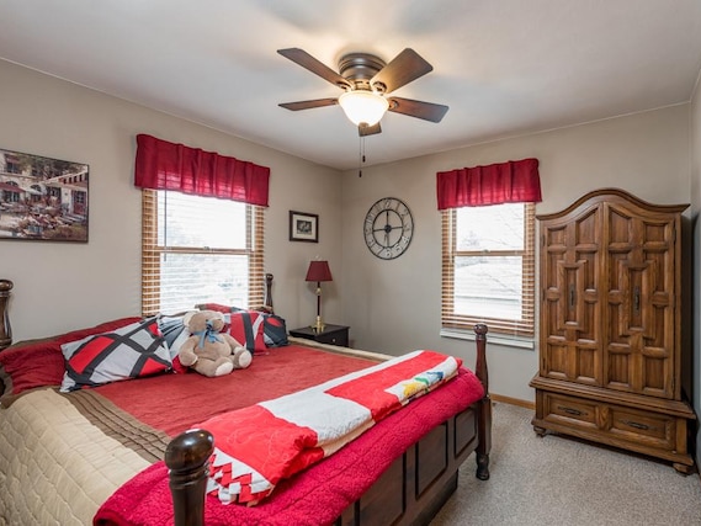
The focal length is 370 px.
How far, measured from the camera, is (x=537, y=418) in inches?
116

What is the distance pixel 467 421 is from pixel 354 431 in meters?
1.11

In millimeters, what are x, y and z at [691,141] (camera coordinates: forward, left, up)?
(2709, -2577, 920)

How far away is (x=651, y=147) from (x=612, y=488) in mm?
2544

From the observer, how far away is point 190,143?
3288 millimetres

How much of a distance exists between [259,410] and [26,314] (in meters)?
2.02

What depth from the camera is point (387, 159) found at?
4.33 m

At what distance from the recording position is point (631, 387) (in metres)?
2.60

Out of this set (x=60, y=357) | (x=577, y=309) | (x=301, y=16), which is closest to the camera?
(x=301, y=16)

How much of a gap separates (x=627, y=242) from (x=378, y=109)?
2035 mm

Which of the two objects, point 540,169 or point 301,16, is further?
point 540,169

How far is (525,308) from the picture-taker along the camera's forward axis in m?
3.48

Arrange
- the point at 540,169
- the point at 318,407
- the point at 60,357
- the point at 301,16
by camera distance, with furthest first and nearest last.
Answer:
the point at 540,169 → the point at 60,357 → the point at 301,16 → the point at 318,407

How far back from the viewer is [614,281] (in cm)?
266

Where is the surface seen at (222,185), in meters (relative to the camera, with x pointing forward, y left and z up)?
(3.49, 1.19, 0.72)

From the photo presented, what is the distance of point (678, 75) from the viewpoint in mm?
2359

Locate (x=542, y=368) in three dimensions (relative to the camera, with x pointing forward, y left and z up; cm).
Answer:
(298, -158, -87)

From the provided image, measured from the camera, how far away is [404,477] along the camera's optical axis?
1632mm

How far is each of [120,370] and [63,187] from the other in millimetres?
1327

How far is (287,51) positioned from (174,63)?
42.5 inches

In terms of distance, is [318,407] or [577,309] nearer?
[318,407]

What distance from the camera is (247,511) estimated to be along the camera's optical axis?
103cm
